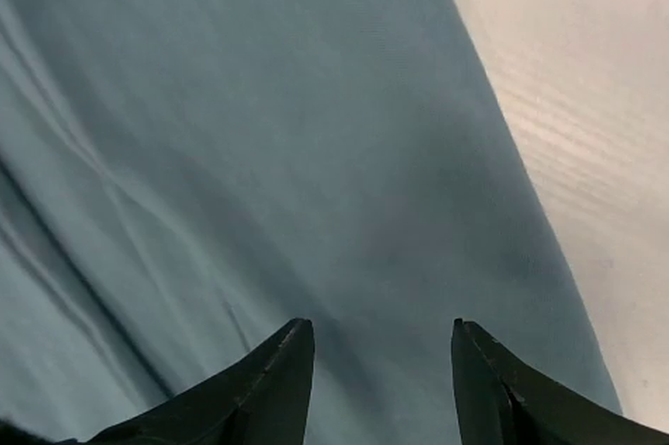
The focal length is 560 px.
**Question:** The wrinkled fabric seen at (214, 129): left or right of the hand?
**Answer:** left

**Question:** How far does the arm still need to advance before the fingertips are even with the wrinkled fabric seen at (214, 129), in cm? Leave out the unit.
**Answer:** 5.2

